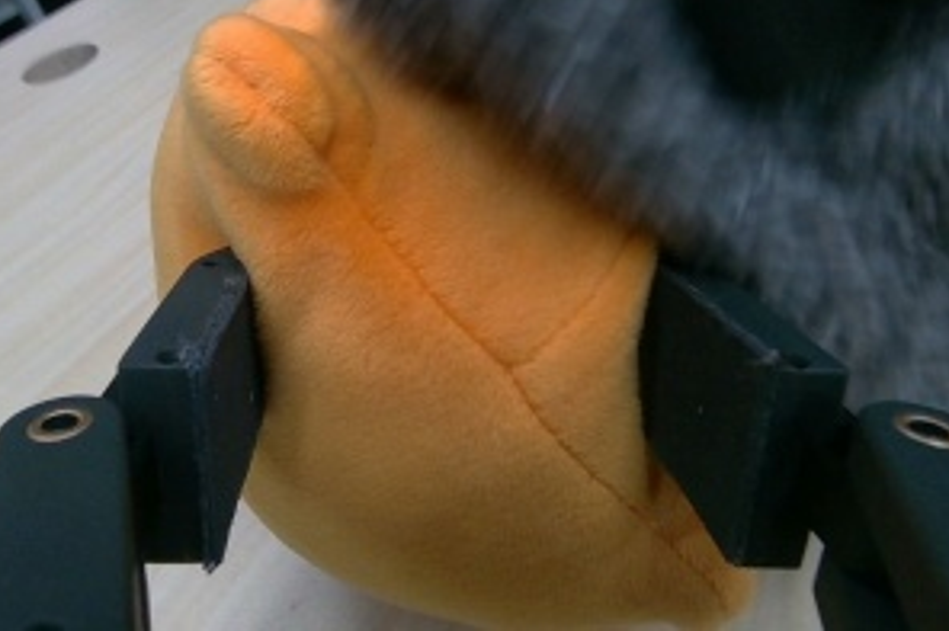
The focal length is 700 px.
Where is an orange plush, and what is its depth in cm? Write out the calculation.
Position in the image: (456, 478)
Opposite edges: (269, 371), (651, 261)
Size in pixels = √((651 − 269)² + (371 − 261)²) = 398 px
True size ≈ 5.0 cm
Depth = focal length × true size / size in pixels = 700 × 5.0 / 398 = 8.8 cm
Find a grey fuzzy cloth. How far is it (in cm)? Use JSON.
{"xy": [873, 206], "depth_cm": 9.8}
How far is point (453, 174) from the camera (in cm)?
9.1
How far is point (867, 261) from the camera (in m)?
0.099
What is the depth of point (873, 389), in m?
0.105
